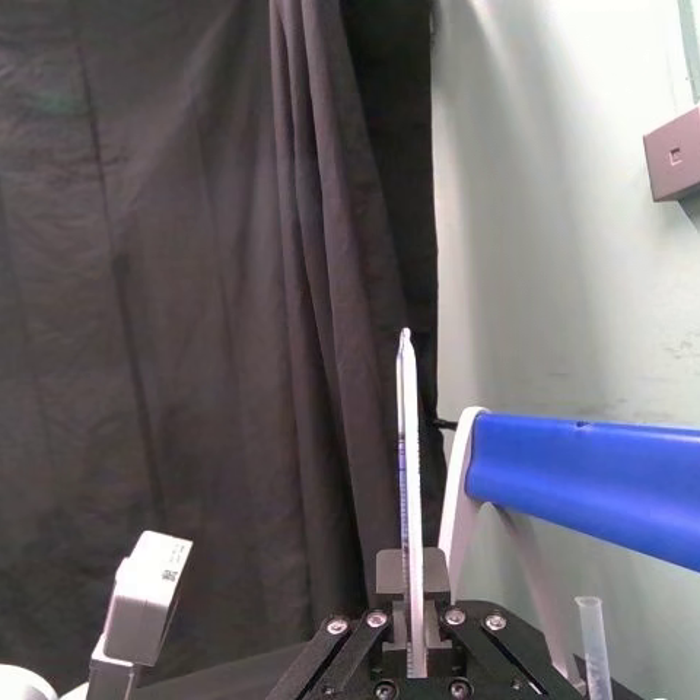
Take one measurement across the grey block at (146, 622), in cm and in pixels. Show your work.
Real span ~ 2.5 cm
Endpoints: (108, 611), (168, 628)
Apparent span = sqrt((168 - 108)**2 + (628 - 611)**2) = 62 px
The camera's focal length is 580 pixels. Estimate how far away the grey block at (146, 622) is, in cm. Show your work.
Distance = focal length * real span / apparent span = 580 * 2.5 / 62 = 23.4 cm
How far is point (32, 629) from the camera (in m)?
1.076
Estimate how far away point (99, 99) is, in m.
1.109
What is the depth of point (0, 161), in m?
1.079
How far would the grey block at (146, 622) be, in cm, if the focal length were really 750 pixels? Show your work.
Distance = focal length * real span / apparent span = 750 * 2.5 / 62 = 30.2 cm
